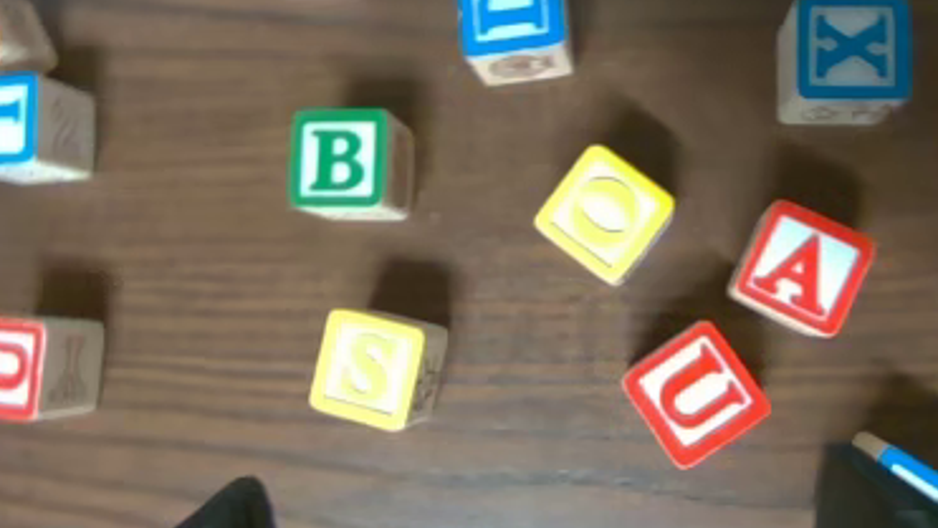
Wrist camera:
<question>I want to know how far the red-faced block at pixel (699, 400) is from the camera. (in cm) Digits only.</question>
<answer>22.2</answer>
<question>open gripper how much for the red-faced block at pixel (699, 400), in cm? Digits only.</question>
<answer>3.0</answer>
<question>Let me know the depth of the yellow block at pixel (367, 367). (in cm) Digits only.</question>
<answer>23.8</answer>
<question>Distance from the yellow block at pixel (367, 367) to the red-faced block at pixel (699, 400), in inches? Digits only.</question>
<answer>3.7</answer>
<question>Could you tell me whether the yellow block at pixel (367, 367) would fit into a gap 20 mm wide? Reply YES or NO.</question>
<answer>NO</answer>
